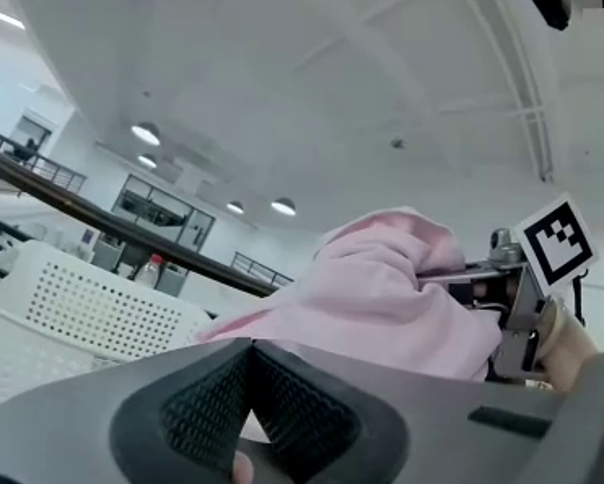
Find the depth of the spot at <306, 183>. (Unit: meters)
about 5.654 meters
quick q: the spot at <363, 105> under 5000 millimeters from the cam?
yes
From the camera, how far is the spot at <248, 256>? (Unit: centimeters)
about 706.0 centimeters
